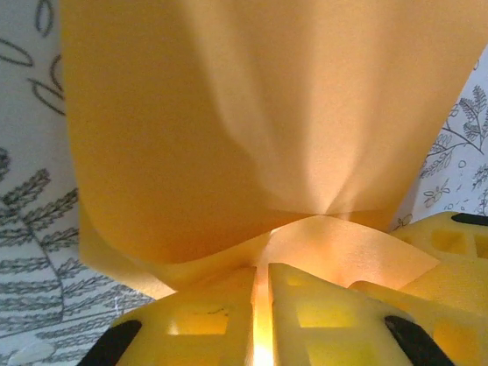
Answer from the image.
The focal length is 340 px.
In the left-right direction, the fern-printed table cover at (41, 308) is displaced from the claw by 1.7 inches left.
